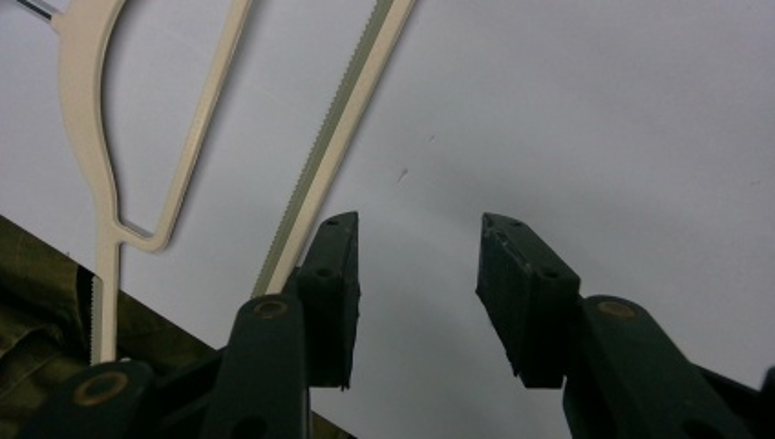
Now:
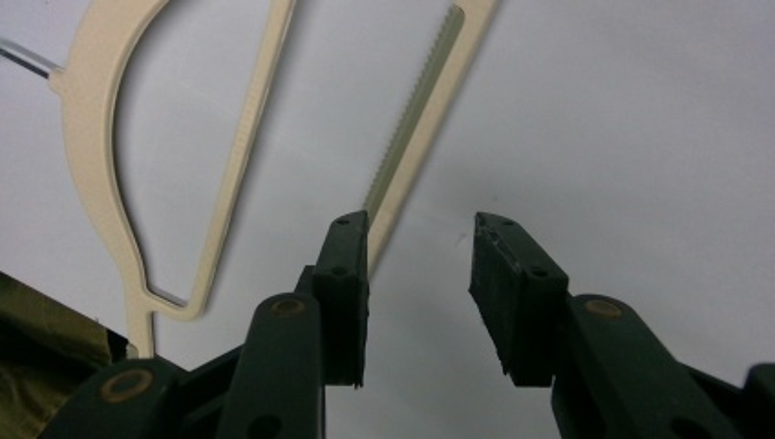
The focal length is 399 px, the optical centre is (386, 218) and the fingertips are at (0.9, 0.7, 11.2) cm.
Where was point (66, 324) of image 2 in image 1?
[38, 268]
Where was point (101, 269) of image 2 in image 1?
[77, 200]
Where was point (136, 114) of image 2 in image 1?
[124, 54]
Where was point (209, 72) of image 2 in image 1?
[191, 21]
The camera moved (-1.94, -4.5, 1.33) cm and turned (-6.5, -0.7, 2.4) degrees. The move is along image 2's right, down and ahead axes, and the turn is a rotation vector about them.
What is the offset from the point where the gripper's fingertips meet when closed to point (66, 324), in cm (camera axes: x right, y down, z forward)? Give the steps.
Match in image 1: (38, 268)
Lens distortion: small
Corrected for the turn = (38, 268) rotated by (6.5, 0.7, -2.4) degrees = (51, 236)
Disparity in y = 236 − 324 = -88 px
Pixels from centre = 236 − 218 = 18 px
Depth = (focal length × move down − pixels from centre × move ahead) ÷ disparity = (399 × (-4.5) − 18 × 1.33) ÷ (-88) = (-1795.5 − 23.94) ÷ (-88) = -1819.44 ÷ (-88) = 20.7 cm
Right of the camera ≈ -16.8 cm
Down from the camera ≈ 5.6 cm
Offset = (right, down, depth) − fingertips = (-16.8, 5.6, 20.7) − (0.9, 0.7, 11.2) = (-17.7, 4.9, 9.5) cm
Between the fingers? no
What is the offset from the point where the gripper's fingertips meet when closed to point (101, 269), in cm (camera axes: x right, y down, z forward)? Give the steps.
Match in image 1: (77, 200)
Lens distortion: small
Corrected for the turn = (77, 200) rotated by (6.5, 0.7, -2.4) degrees = (80, 168)
Disparity in y = 168 − 269 = -101 px
Pixels from centre = 168 − 218 = -50 px
Depth = (focal length × move down − pixels from centre × move ahead) ÷ disparity = (399 × (-4.5) − (-50) × 1.33) ÷ (-101) = (-1795.5 − (-66.5)) ÷ (-101) = -1729 ÷ (-101) = 17.1 cm
Right of the camera ≈ -12.4 cm
Down from the camera ≈ 2.2 cm
Offset = (right, down, depth) − fingertips = (-12.4, 2.2, 17.1) − (0.9, 0.7, 11.2) = (-13.3, 1.5, 5.9) cm
Between the fingers? no
